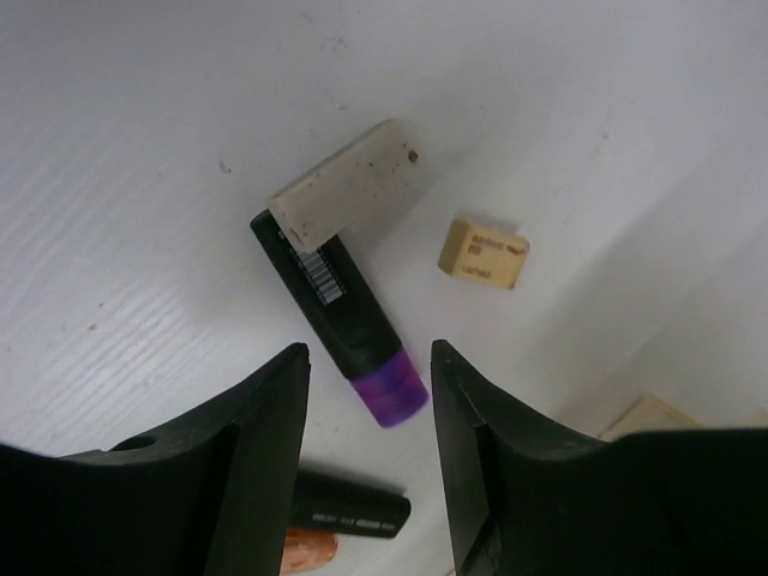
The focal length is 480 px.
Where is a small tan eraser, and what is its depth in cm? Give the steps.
Pixel: (483, 255)
Opposite edges: (445, 242), (523, 267)
Size in the image = √((523 − 445)² + (267 − 242)²) = 82 px
Real size ≈ 3.5 cm
Depth = focal length × real size ÷ size in the image = 480 × 3.5 ÷ 82 = 20.5 cm
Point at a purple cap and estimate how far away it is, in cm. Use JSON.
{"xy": [390, 387], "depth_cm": 19.5}
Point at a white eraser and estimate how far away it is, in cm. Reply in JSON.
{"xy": [348, 180], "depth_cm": 15.7}
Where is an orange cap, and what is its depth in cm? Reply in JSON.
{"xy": [310, 550], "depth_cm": 22.1}
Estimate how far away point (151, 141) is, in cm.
14.6
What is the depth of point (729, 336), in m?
0.29
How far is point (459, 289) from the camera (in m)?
0.21
